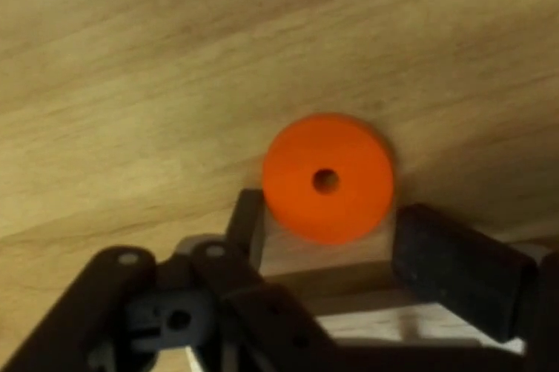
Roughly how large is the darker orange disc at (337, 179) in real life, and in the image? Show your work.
Actual span: about 3.6 cm
Endpoints: (262, 179), (393, 179)
Span in pixels = 393 - 262 = 131 px
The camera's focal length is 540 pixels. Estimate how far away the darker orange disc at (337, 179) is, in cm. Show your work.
Depth = focal length * actual span / span in pixels = 540 * 3.6 / 131 = 14.8 cm
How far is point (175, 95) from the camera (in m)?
0.162
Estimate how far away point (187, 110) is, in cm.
16.2
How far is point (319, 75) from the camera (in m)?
0.152
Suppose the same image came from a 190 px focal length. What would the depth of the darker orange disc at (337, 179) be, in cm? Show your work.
Depth = focal length * actual span / span in pixels = 190 * 3.6 / 131 = 5.2 cm
